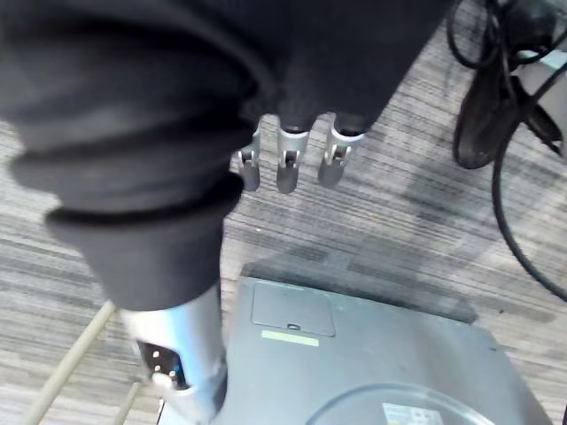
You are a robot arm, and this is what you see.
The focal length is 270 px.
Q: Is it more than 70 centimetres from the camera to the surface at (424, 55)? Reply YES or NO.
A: NO
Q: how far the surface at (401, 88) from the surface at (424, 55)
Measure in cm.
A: 4.1
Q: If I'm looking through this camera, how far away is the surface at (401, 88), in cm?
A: 34.2
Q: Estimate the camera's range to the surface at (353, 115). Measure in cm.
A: 10.1
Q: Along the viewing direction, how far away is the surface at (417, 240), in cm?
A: 48.3
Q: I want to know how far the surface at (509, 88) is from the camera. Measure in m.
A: 0.290
